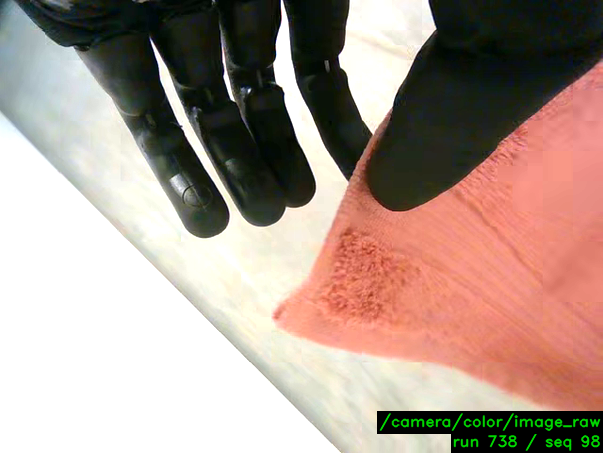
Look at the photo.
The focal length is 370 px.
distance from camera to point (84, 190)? 80.6 centimeters
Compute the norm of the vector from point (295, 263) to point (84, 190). 52.2 centimeters
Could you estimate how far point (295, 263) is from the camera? 61.8 centimeters
